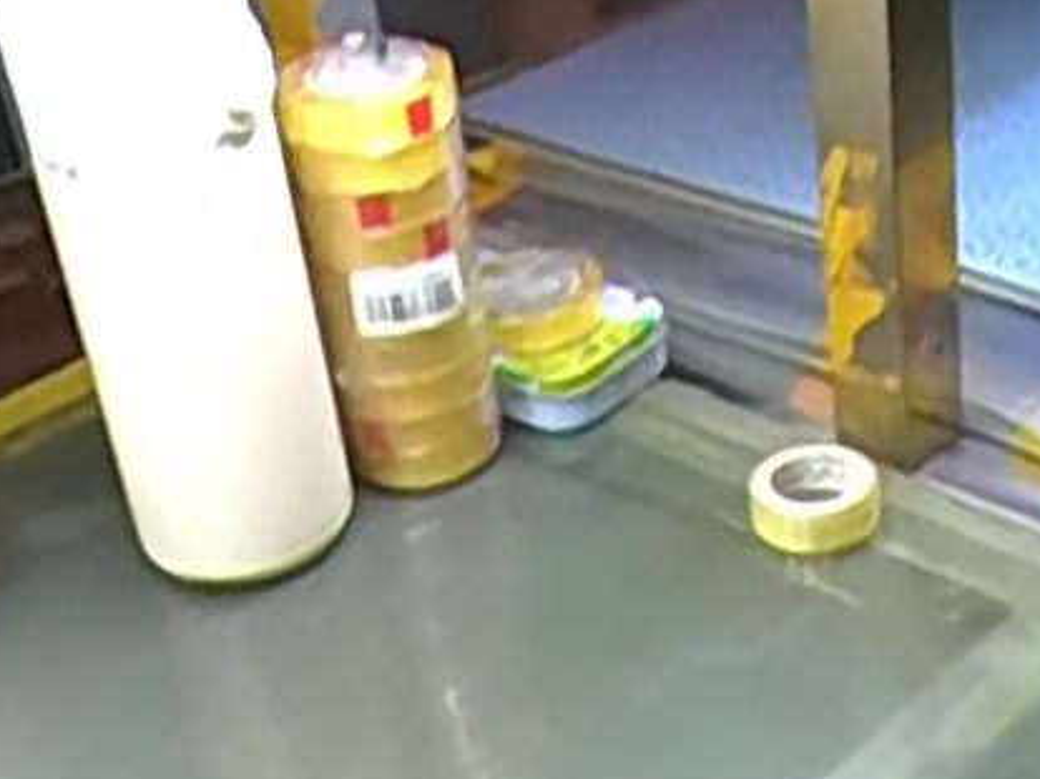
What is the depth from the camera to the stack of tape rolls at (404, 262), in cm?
59.1
